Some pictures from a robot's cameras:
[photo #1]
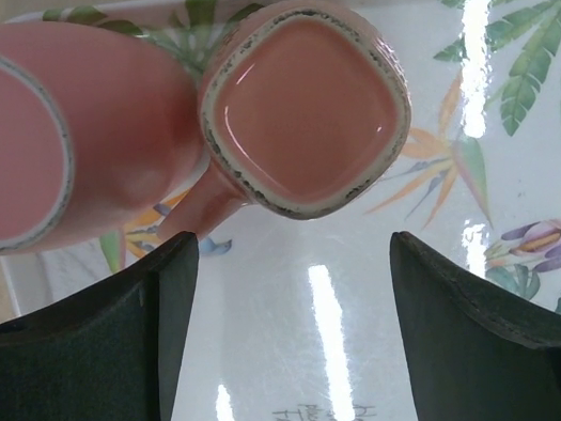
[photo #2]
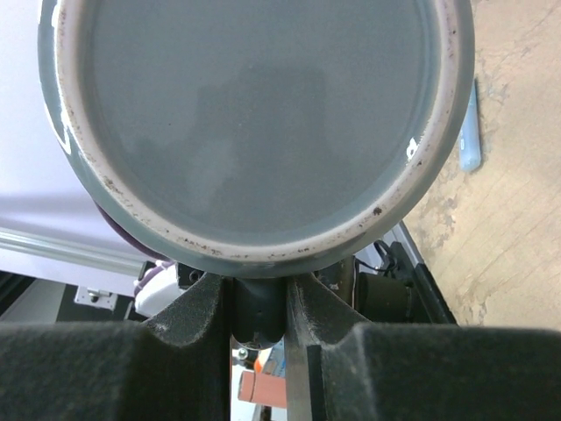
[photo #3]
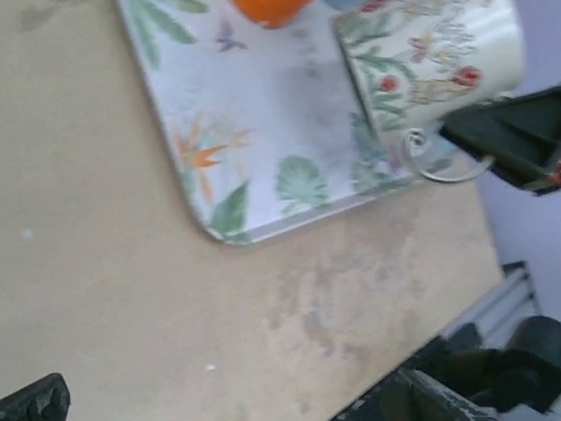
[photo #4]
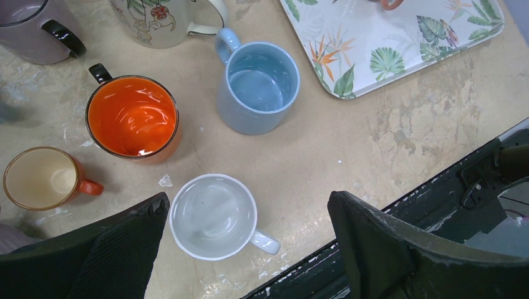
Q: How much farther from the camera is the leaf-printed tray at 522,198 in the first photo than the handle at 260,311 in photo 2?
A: 12.0 cm.
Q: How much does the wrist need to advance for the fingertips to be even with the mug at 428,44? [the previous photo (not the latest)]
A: 29.1 cm.
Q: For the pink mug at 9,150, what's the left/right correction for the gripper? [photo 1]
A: 7.5 cm to the left.
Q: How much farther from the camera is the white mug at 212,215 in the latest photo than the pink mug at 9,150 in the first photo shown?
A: 23.1 cm.
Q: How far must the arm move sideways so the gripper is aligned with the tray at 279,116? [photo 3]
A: 2.0 cm to the right.
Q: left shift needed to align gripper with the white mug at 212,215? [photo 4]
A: Yes.
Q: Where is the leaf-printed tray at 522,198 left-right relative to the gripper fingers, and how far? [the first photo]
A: 11.4 cm to the right.
